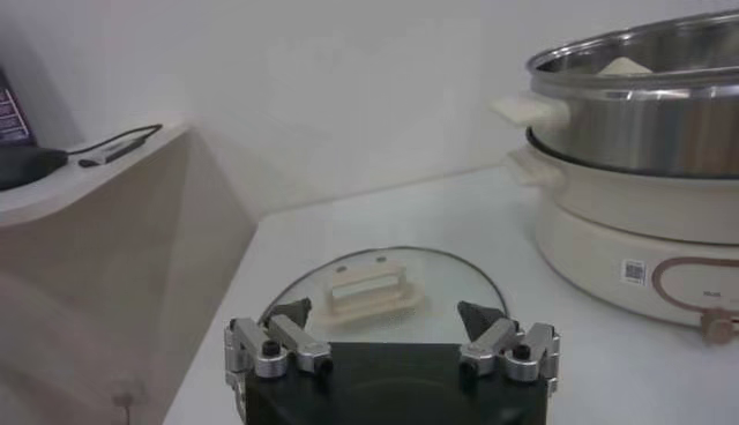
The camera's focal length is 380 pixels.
**Estimate how far from the lens the surface at (463,288) is.**
roughly 43.5 centimetres

**Please estimate how far the surface at (367,129) lies from the surface at (490,158).**
roughly 23.2 centimetres

**Find the depth of the surface at (409,296).**
roughly 39.2 centimetres

**Give me the depth of the surface at (490,158).**
roughly 70.0 centimetres

